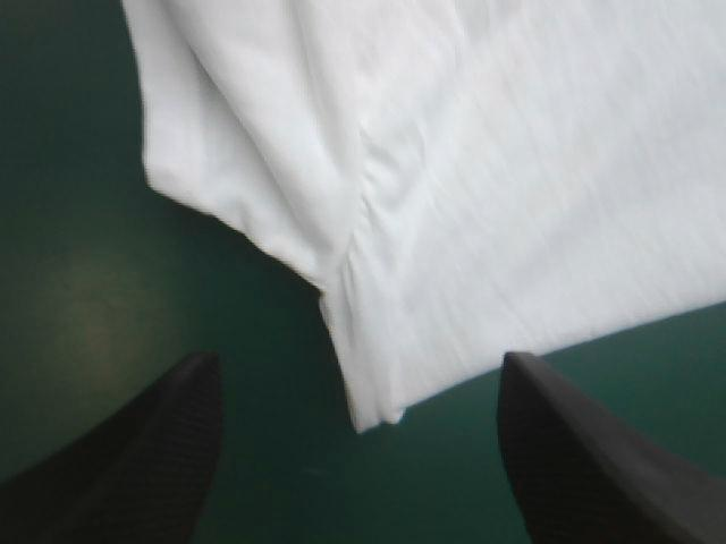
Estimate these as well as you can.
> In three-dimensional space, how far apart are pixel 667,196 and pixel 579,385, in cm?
~8 centimeters
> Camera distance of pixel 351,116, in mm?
~200 millimeters
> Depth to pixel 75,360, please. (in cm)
~21 centimeters
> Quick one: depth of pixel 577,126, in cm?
~21 centimeters
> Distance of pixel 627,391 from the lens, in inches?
~9 inches
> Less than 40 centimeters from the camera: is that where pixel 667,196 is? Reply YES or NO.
YES
